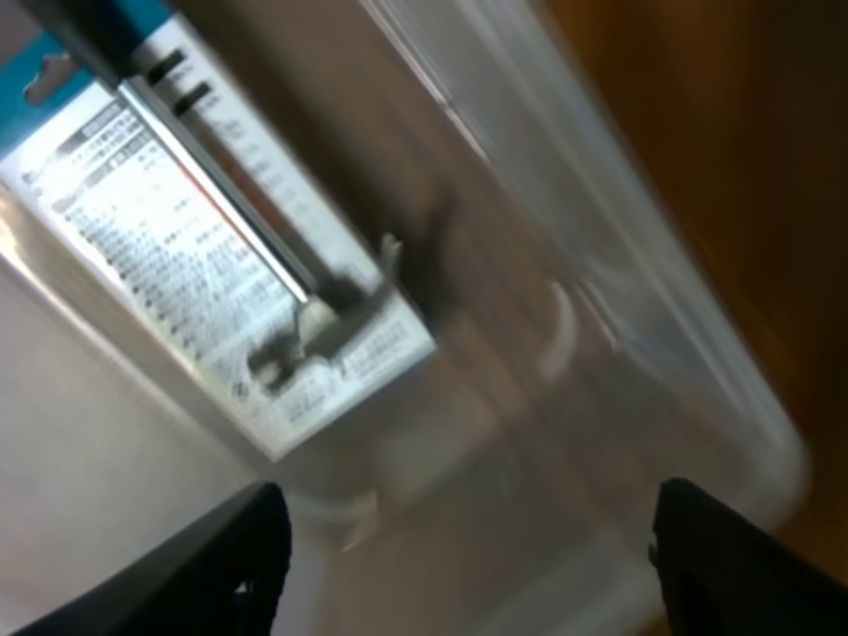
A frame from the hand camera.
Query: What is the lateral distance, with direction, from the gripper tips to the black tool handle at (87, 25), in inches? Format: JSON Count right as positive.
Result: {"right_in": -4.2}
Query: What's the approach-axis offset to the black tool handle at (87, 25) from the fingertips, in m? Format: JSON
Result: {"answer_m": 0.110}
